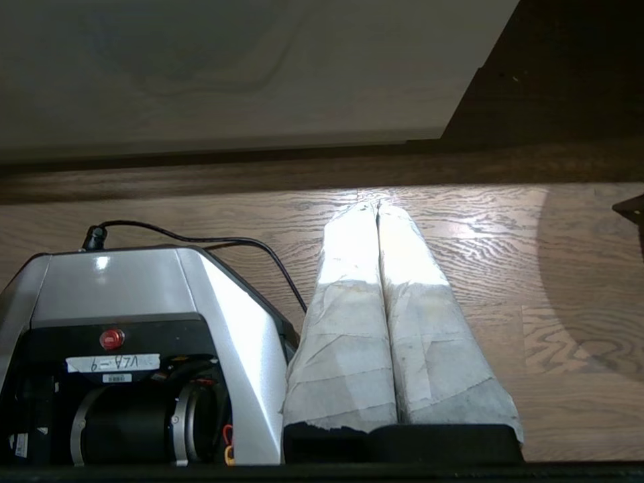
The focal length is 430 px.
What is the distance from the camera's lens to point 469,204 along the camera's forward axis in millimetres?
836

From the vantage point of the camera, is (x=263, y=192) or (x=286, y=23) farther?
(x=263, y=192)

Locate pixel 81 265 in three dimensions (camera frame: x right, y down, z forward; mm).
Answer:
(-336, 34, 609)

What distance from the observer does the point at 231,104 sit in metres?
0.670

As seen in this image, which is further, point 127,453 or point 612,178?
point 612,178

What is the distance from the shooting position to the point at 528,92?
85.5cm

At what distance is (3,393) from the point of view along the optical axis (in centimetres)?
58.9

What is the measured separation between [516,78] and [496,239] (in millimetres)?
339

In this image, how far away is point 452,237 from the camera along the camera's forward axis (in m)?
0.831

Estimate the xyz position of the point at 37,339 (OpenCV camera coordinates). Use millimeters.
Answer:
(-397, 137, 607)

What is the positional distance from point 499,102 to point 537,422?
2.072 feet

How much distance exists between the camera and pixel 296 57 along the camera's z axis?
542 millimetres

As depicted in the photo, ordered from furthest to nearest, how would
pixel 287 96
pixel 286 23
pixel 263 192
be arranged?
pixel 263 192 → pixel 287 96 → pixel 286 23

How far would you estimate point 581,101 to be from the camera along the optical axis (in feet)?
2.780

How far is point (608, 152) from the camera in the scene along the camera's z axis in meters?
0.833

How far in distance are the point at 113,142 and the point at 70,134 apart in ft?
0.228

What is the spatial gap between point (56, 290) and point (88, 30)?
347 mm

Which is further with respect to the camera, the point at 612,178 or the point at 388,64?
the point at 612,178

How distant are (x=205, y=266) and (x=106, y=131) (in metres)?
0.344

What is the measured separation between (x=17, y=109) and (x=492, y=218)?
829mm

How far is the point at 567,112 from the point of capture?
846 mm

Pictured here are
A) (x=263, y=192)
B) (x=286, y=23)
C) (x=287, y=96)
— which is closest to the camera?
(x=286, y=23)

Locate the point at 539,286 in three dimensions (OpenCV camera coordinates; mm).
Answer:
(421, 86, 812)
